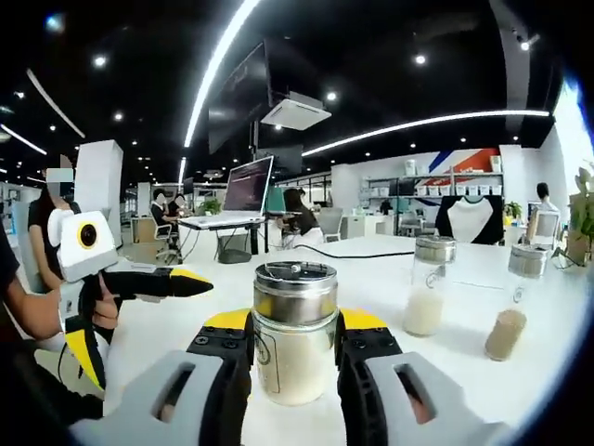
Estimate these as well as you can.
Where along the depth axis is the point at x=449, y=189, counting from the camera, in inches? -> 138.7 in
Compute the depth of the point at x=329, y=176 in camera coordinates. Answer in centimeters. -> 578.9 cm
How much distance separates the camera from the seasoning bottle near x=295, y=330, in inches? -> 3.3 in
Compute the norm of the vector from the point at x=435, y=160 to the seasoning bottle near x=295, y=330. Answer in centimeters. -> 564.9 cm
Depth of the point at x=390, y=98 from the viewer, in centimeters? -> 270.8 cm
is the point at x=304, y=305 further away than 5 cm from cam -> yep
